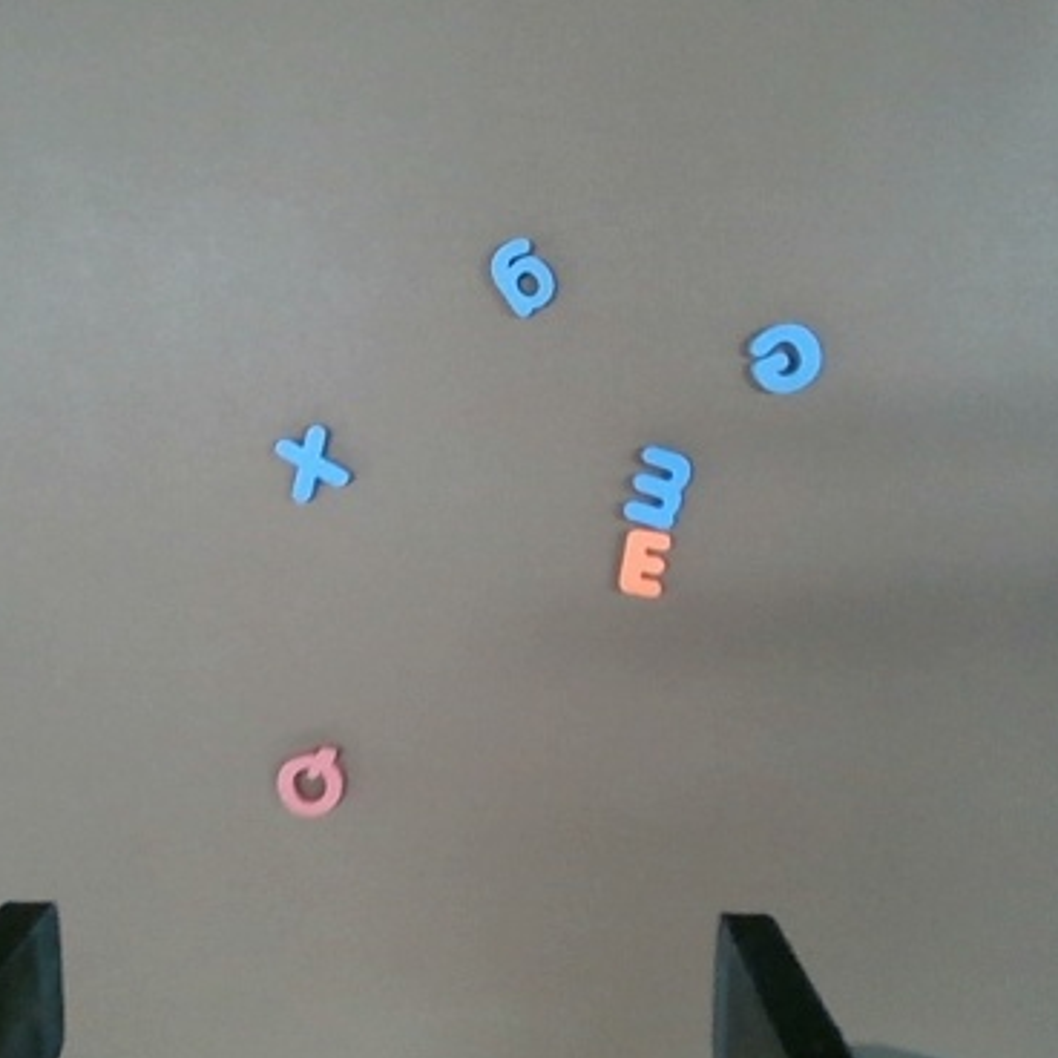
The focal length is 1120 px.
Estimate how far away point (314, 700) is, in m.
0.56
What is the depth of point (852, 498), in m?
0.54
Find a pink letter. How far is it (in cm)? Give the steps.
Position in the image: (314, 780)
Endpoints: (280, 798), (343, 771)
Span in pixels = √((343 − 280)² + (798 − 771)²) = 69 px
Actual span ≈ 3.6 cm
Distance = focal length × actual span ÷ span in pixels = 1120 × 3.6 ÷ 69 = 58.4 cm
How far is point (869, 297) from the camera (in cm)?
52.1
